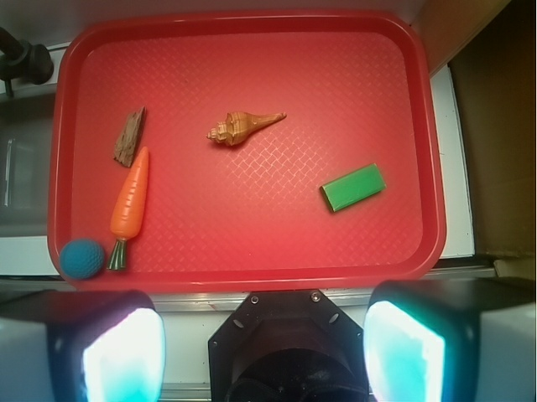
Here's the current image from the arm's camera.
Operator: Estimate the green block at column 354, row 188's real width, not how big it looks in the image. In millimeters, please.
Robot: 33
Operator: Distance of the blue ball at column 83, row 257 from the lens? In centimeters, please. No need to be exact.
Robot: 29
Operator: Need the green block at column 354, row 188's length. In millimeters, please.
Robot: 71
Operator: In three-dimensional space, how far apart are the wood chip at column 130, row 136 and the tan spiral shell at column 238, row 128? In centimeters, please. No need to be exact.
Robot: 13
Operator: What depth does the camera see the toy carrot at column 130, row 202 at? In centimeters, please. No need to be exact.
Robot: 30
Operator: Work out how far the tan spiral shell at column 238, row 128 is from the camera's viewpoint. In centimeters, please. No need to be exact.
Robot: 31
